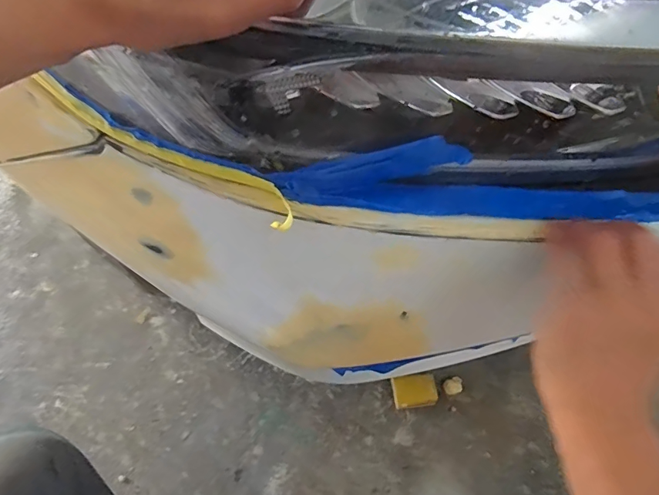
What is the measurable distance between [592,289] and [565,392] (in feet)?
0.22

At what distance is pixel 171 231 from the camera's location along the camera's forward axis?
0.34 meters

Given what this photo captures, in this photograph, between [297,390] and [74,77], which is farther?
[297,390]

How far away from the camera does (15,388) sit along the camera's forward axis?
34.17 inches

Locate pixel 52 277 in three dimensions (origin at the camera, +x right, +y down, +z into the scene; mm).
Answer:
(-579, 63, 980)

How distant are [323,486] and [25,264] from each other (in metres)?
0.78

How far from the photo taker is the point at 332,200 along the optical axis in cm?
30.0

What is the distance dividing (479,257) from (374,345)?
123 millimetres

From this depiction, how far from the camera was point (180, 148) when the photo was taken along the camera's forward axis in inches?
10.86

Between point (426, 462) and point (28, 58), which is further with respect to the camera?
point (426, 462)

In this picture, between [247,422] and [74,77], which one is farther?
[247,422]

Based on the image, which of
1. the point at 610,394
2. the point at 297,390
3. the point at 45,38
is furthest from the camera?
the point at 297,390

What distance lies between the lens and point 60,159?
32.7 cm

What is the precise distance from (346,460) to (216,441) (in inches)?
9.21

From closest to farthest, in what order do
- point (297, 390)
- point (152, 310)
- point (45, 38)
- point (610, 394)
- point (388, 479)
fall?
point (45, 38) → point (610, 394) → point (388, 479) → point (297, 390) → point (152, 310)

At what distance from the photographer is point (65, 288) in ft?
3.17

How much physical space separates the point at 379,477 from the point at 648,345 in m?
0.62

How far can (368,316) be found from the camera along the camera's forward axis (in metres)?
0.37

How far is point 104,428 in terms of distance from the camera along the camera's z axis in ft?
2.75

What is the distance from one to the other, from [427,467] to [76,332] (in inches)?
28.06

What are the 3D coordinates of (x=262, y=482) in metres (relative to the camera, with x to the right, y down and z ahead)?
(-0.114, 0.404, 0.779)

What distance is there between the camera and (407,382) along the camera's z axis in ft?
2.72

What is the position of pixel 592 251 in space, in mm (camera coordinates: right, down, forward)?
(159, 3, 268)
